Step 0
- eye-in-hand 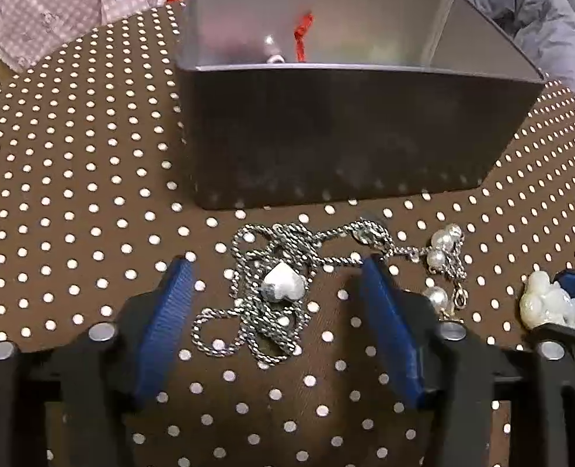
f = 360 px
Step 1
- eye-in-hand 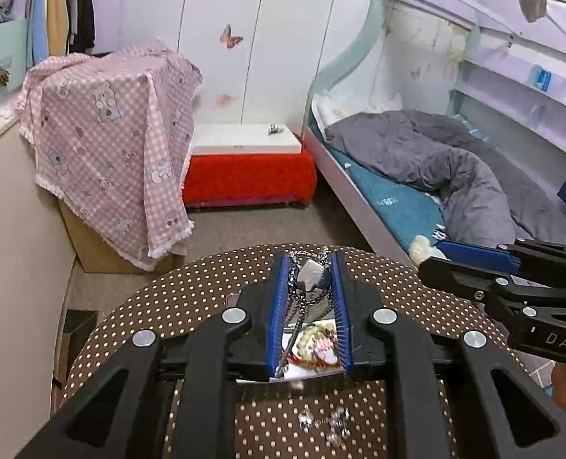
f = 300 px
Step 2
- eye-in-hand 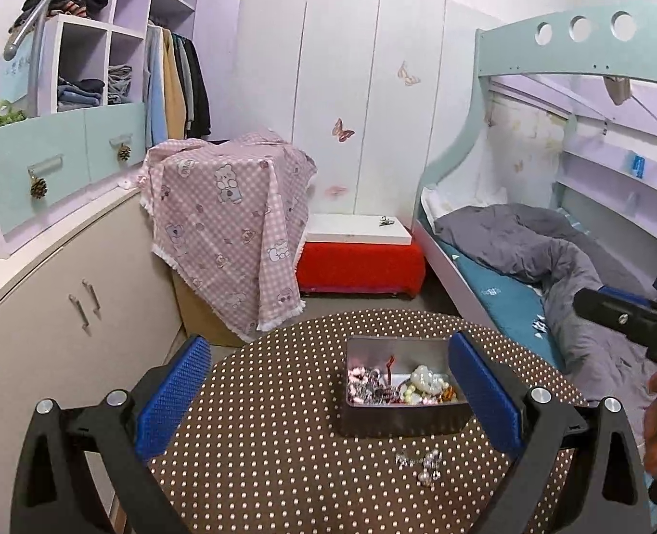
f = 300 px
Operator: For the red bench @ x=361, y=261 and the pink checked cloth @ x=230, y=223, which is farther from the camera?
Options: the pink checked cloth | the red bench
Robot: the red bench
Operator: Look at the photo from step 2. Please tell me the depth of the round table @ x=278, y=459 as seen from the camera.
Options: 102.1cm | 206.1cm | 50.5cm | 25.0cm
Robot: 25.0cm
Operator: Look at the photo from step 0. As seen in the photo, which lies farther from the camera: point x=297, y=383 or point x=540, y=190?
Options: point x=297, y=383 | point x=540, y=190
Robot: point x=540, y=190
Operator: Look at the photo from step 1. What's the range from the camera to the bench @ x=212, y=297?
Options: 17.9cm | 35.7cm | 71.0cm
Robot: 35.7cm
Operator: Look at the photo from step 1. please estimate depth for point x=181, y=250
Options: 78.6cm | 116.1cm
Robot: 116.1cm
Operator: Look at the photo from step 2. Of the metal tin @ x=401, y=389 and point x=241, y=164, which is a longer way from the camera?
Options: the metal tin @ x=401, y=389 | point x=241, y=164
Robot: point x=241, y=164
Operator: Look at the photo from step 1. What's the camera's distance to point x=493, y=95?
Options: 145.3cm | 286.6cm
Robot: 145.3cm
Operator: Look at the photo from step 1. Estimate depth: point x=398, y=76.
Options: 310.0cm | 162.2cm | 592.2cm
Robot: 162.2cm
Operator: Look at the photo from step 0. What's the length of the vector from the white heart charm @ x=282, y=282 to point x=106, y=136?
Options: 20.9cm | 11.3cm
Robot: 11.3cm
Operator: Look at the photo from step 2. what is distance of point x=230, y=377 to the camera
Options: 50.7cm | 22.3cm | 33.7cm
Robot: 33.7cm
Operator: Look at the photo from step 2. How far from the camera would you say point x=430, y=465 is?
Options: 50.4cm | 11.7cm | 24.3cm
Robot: 24.3cm
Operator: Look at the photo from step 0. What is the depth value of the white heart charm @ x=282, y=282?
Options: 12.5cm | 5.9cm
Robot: 12.5cm
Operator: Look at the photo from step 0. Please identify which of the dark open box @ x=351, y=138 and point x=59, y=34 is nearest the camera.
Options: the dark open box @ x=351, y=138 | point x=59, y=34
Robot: the dark open box @ x=351, y=138
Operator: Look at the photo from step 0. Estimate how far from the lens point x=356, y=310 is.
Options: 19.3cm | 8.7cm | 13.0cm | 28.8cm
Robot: 13.0cm
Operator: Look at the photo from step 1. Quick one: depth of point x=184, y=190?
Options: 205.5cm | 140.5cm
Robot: 140.5cm
